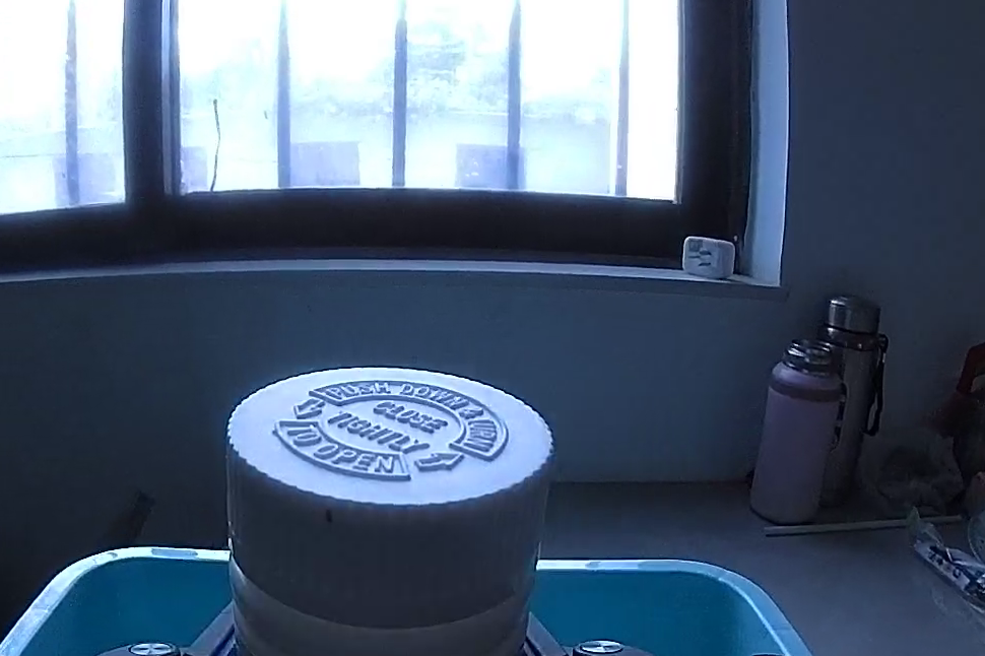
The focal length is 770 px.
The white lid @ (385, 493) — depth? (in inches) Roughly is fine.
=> 3 in
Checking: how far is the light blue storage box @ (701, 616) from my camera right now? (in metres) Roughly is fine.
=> 0.33 m
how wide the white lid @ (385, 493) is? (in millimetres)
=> 41 mm
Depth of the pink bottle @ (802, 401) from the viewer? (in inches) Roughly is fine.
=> 28 in
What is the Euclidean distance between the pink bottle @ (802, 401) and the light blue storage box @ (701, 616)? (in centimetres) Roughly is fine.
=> 48 cm
